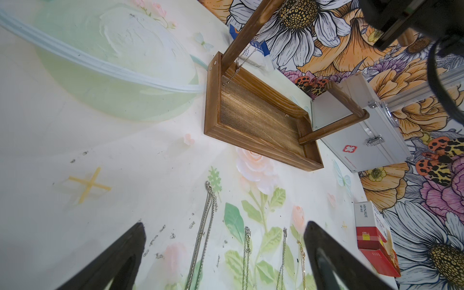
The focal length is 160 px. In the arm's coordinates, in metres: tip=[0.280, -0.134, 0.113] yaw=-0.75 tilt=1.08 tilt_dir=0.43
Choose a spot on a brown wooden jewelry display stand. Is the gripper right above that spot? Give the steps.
Brown wooden jewelry display stand: pixel (258, 120)
Going straight down, the gripper lands at: (167, 232)
Offset right in the picture ≈ 0.166 m
Offset up in the picture ≈ 0.201 m
Picture right, in the arm's axes = (cos(yaw), sin(yaw)) = (cos(-0.75), sin(-0.75)) = (0.732, -0.682)
Picture up, in the arm's axes = (-sin(yaw), cos(yaw)) = (0.682, 0.732)
Move = offset right × picture right + offset up × picture up = 0.166 × (0.732, -0.682) + 0.201 × (0.682, 0.732) = (0.259, 0.034) m
Target = tip + move = (0.280, -0.134) + (0.259, 0.034) = (0.539, -0.100) m
Length of the move = √(0.259² + 0.034²) = 0.261 m
Lined up (within 0.02 m)? 0.261 ≥ 0.02, so no
